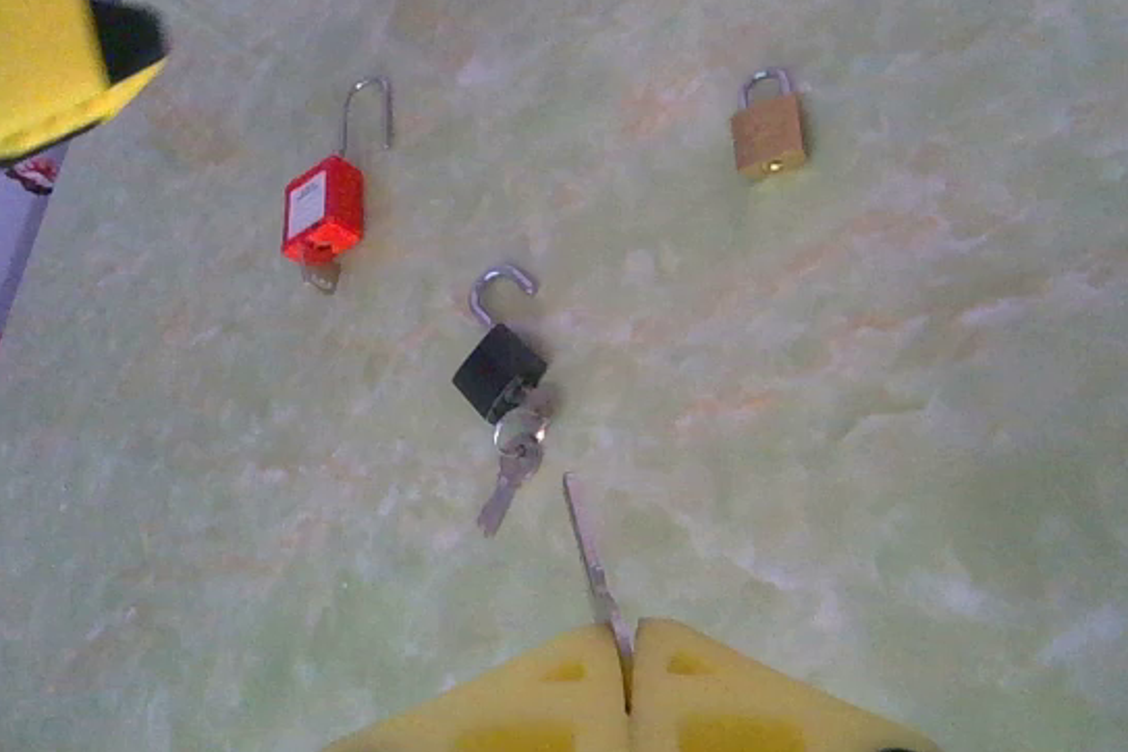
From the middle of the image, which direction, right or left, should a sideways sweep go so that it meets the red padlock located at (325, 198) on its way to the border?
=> left
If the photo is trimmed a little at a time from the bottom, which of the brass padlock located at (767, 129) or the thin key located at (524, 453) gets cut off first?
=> the thin key
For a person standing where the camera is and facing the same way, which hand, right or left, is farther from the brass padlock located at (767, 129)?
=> left
